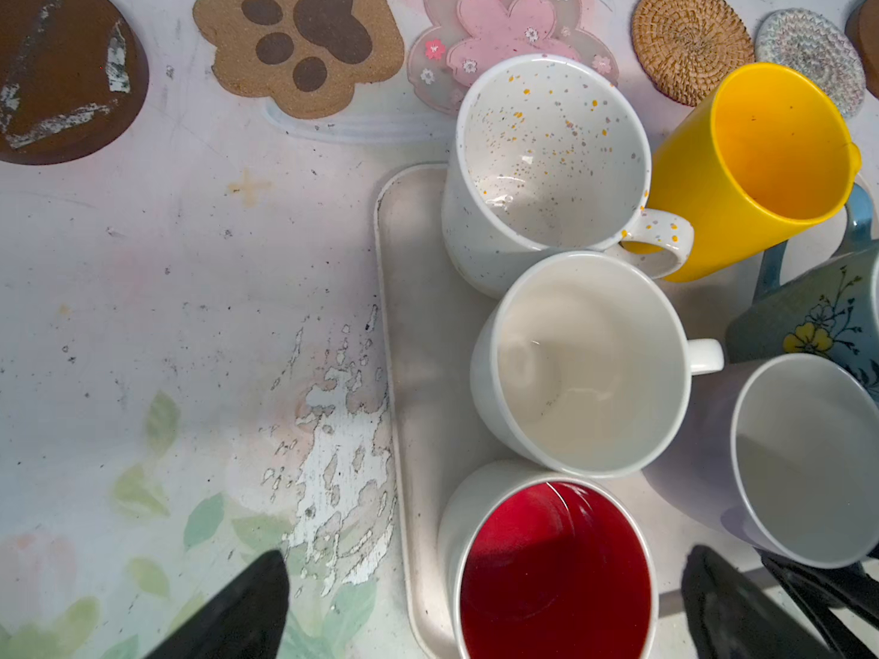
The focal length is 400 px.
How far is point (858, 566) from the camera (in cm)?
19.0
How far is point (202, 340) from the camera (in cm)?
22.3
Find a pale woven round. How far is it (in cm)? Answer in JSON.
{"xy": [800, 40], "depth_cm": 34.3}
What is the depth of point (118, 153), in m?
0.231
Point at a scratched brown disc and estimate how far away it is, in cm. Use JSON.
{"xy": [32, 50], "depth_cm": 22.2}
